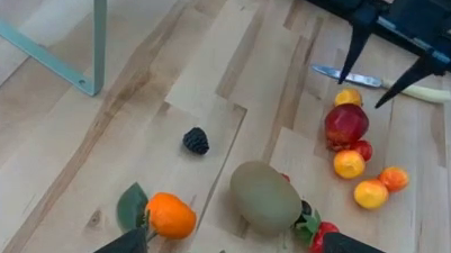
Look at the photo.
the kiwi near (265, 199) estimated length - 7 centimeters
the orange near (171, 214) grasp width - 4 centimeters
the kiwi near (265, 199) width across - 5 centimeters
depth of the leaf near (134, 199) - 32 centimeters
